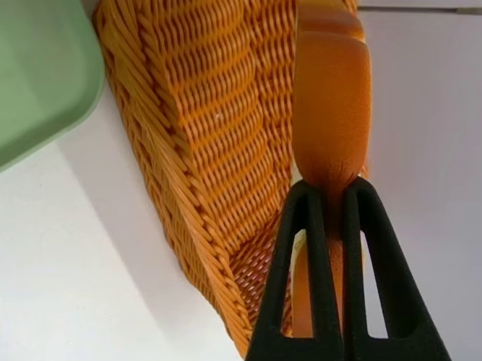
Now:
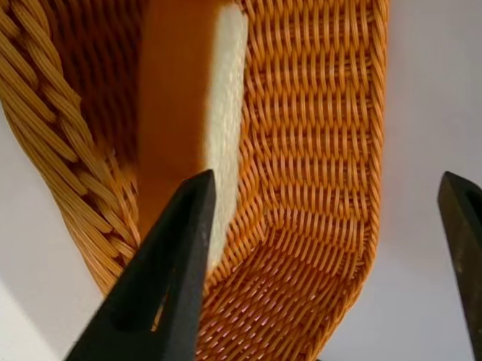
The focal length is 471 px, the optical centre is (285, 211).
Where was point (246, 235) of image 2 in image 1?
[265, 205]
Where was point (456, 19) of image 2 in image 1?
[403, 31]
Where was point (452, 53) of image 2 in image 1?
[404, 55]
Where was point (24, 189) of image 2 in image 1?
[117, 164]
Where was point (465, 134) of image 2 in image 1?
[421, 113]
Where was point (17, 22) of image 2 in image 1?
[146, 55]
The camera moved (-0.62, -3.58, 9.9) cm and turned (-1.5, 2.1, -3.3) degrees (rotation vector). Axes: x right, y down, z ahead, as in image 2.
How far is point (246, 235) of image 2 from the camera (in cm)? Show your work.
In image 1: (265, 205)
Lens distortion: small
With the camera's turn undone = (265, 205) rotated by (1.5, -2.1, 3.3) degrees = (248, 191)
Parallax in y = 191 − 235 = -44 px
Pixels from centre = 191 − 211 = -20 px
Depth = (focal length × move down − pixels from centre × move ahead) ÷ parallax = (471 × (-3.58) − (-20) × 9.9) ÷ (-44) = (-1686.18 − (-198)) ÷ (-44) = -1488.18 ÷ (-44) = 33.8 cm
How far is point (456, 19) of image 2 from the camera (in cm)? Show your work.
In image 1: (403, 31)
Lens distortion: small
With the camera's turn undone = (403, 31) rotated by (1.5, -2.1, 3.3) degrees = (396, 25)
Parallax in x = 396 − 456 = -60 px
Pixels from centre = 396 − 285 = 111 px
Depth = (focal length × move right − pixels from centre × move ahead) ÷ parallax = (471 × (-0.62) − 111 × 9.9) ÷ (-60) = (-292.02 − 1098.9) ÷ (-60) = -1390.92 ÷ (-60) = 23.2 cm
